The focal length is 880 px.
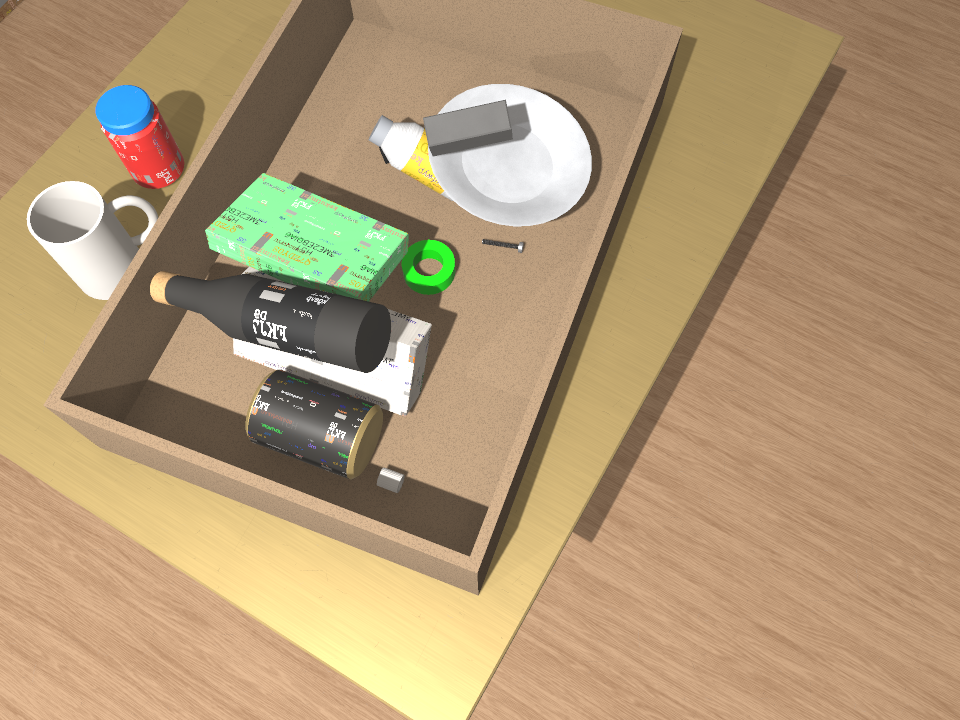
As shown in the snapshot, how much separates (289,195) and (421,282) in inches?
6.21

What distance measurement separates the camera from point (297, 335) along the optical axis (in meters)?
0.74

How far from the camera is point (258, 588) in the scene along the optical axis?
2.664 feet

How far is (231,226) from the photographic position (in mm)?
839

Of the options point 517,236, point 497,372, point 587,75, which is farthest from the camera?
point 587,75

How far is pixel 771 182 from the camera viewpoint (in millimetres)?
2033

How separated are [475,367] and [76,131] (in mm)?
551

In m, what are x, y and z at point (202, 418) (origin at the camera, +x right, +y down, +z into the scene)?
(-0.276, 0.058, 0.875)

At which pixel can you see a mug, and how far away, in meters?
(98, 247), 0.855 meters

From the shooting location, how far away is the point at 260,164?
3.184ft

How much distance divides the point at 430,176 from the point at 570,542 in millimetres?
980

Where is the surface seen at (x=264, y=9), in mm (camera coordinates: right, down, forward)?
(-267, -434, 1089)

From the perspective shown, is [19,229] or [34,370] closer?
[34,370]

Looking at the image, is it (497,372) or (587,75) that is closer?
(497,372)

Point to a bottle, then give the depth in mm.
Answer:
[285, 317], 745 mm

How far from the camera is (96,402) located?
0.81 meters

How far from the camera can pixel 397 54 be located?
3.464 feet

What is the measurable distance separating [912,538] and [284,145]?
140.4 centimetres

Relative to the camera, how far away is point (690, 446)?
5.851 ft
